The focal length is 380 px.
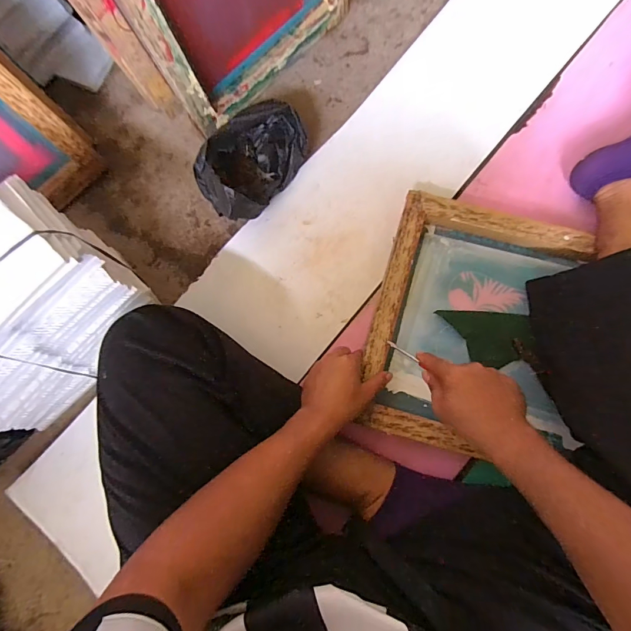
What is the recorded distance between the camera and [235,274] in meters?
0.621

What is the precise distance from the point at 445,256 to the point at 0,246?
59.3cm

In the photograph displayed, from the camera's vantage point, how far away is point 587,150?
59.6 cm

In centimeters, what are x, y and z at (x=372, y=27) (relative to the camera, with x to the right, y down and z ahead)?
(10.3, -51.7, 67.9)

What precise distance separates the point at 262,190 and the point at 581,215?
1.615ft

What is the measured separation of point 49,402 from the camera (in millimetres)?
584

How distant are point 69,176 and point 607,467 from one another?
34.84 inches

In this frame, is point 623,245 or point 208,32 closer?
point 623,245

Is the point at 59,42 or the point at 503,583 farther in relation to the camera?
the point at 59,42

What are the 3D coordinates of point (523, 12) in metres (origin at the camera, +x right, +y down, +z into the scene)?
(0.360, -0.526, 0.654)

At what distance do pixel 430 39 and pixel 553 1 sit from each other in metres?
0.218

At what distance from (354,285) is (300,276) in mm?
89

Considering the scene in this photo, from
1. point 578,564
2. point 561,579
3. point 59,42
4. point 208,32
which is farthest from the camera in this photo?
point 59,42

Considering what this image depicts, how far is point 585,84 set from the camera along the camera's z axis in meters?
0.618

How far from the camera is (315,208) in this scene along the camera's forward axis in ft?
2.074

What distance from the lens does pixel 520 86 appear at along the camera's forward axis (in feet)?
2.066

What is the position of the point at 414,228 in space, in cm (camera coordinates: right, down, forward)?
(15.3, -13.4, 58.3)

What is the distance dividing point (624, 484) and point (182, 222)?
72.0 centimetres

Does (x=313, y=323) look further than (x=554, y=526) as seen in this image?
Yes

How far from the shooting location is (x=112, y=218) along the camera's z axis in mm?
658

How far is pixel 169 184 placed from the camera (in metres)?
0.668

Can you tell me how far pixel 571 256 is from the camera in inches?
22.31

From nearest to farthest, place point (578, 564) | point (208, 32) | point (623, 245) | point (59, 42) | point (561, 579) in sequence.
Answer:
point (578, 564) → point (561, 579) → point (623, 245) → point (208, 32) → point (59, 42)
